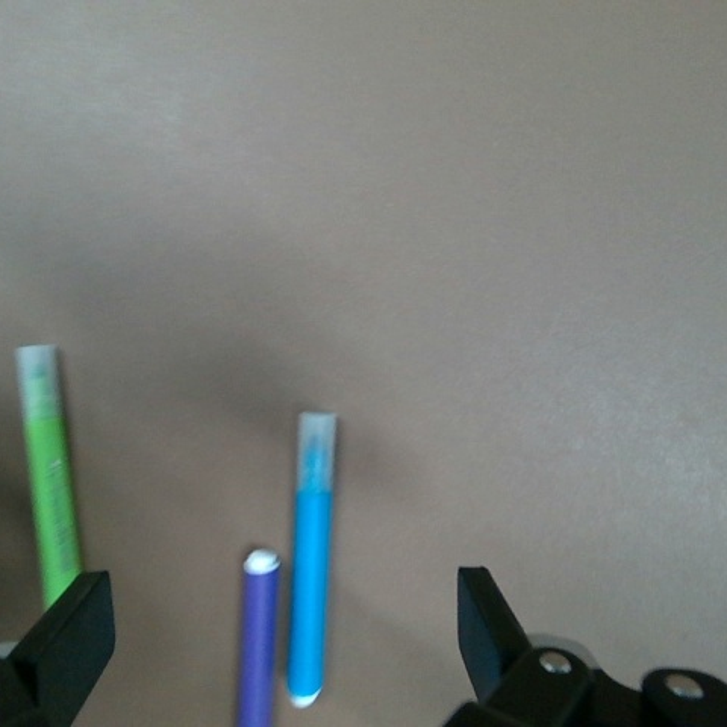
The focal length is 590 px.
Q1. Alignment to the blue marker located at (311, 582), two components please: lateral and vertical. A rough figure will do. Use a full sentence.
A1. The end effector points straight at the blue marker located at (311, 582) after shifting 6 mm to the right and 46 mm down.

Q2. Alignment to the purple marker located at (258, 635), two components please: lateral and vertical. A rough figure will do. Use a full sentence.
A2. The end effector points straight at the purple marker located at (258, 635) after shifting 18 mm to the left and 71 mm down.

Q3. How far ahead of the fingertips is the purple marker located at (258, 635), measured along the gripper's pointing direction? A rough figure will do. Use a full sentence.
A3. Counting only the direction the gripper points, the purple marker located at (258, 635) is ahead of the jaw tips by 89 mm.

